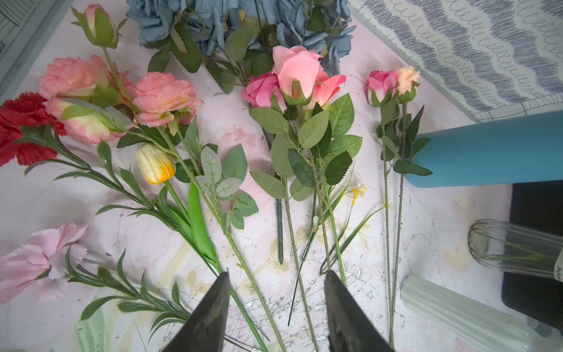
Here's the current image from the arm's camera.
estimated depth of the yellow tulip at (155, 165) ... 21 cm.
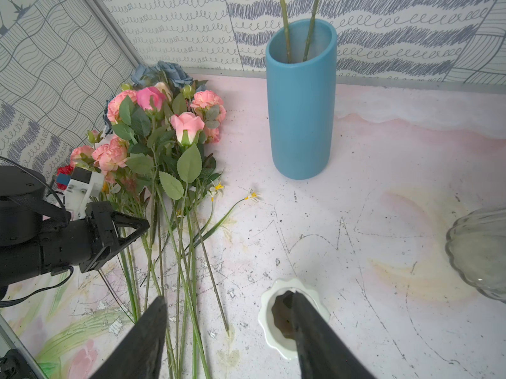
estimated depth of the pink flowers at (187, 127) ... 38 cm.
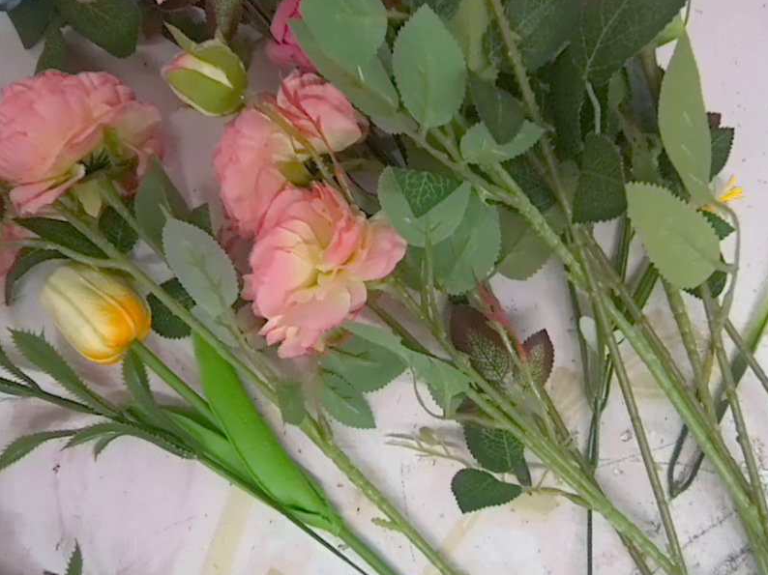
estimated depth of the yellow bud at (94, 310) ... 27 cm.
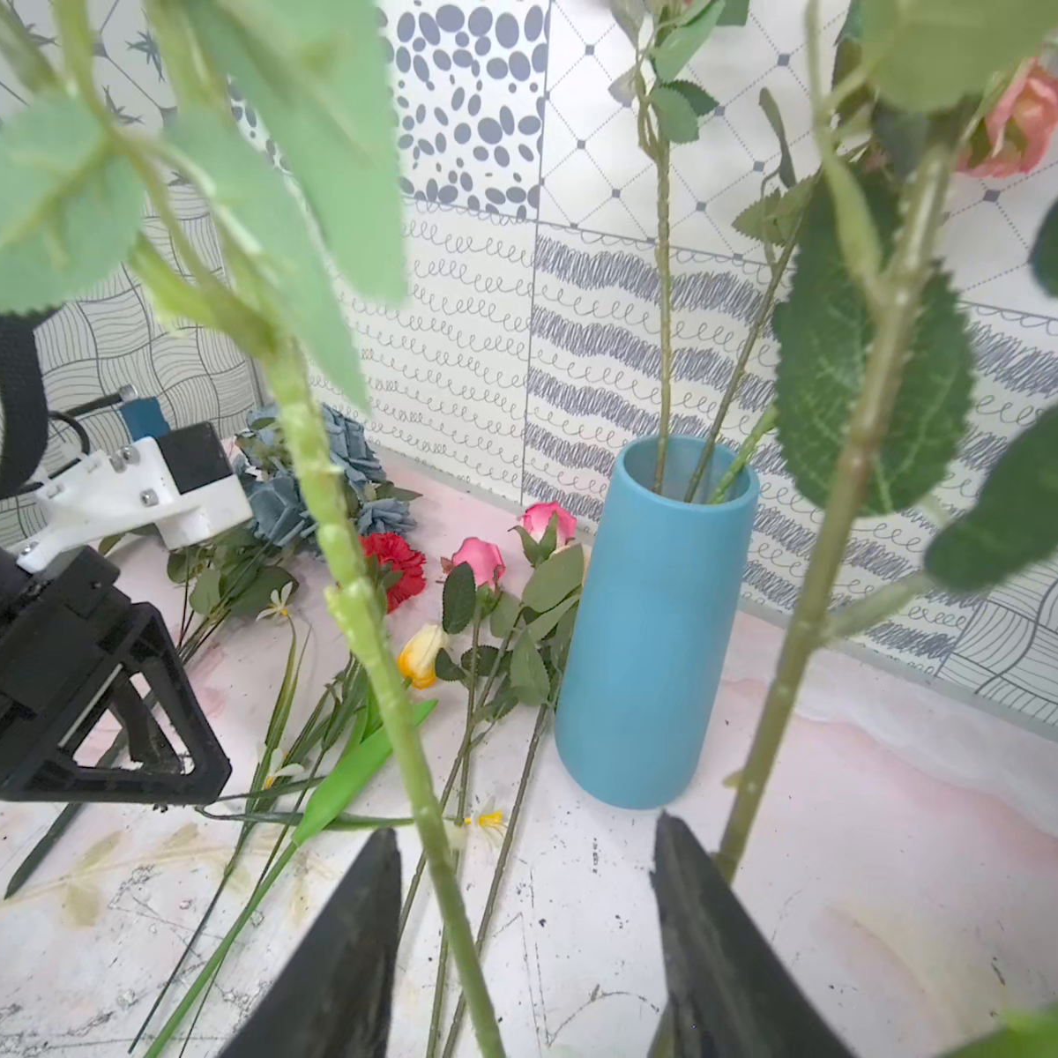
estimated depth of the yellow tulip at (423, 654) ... 43 cm.
